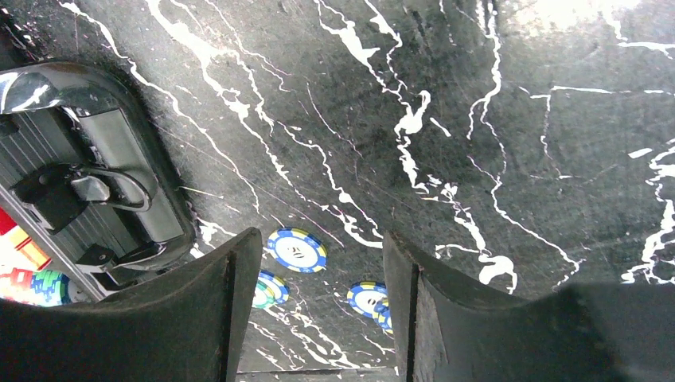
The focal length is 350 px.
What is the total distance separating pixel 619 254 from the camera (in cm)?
16.1

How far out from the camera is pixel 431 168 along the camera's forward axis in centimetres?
15.8

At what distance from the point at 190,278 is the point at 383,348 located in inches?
9.10

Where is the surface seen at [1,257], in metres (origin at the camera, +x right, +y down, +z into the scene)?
(-0.201, 0.038, 0.204)

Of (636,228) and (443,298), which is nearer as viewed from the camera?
(443,298)

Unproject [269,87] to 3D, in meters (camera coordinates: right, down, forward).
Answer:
(-0.031, -0.048, 0.153)

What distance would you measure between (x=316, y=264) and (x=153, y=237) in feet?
0.340

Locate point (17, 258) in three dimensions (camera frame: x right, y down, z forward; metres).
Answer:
(-0.188, 0.037, 0.200)

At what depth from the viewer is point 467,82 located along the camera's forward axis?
0.425ft

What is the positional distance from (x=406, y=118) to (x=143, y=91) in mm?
132

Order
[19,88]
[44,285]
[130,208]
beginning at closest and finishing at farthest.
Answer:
[19,88] < [130,208] < [44,285]

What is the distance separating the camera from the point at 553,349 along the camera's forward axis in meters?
0.039

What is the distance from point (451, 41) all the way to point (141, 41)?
135 millimetres

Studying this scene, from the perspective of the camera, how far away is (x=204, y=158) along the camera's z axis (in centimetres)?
19.3

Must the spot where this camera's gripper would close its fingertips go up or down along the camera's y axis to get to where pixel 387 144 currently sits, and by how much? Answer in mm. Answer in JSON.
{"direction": "up", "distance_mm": 40}

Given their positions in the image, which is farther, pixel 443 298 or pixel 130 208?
pixel 130 208

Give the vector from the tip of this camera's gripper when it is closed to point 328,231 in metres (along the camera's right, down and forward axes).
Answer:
(0.002, 0.005, 0.056)

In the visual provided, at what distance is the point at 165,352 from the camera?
65 millimetres

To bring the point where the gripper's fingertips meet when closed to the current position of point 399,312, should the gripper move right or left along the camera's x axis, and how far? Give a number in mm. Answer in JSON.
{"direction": "right", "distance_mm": 27}

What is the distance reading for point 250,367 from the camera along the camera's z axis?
1.285 ft

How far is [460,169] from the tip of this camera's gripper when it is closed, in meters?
0.069

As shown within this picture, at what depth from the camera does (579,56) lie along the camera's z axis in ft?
0.376

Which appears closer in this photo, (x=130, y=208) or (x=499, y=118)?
(x=499, y=118)

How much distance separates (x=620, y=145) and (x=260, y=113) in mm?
149

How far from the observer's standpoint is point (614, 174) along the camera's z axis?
5.41 inches

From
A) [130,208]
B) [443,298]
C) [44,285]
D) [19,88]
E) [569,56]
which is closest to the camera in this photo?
[443,298]

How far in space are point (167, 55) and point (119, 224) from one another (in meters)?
0.138
